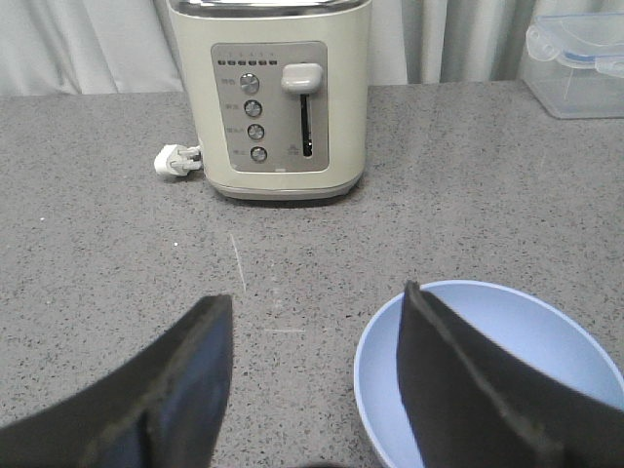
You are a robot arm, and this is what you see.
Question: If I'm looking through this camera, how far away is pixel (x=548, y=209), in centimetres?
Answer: 42.3 centimetres.

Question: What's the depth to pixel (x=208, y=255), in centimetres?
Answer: 39.4 centimetres.

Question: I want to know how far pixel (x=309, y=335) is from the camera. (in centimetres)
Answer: 33.1 centimetres.

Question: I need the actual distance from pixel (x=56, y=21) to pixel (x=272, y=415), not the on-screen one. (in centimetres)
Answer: 54.6 centimetres.

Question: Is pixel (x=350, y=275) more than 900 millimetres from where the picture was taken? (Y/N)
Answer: N.

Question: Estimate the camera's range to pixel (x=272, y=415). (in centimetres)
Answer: 28.9 centimetres.

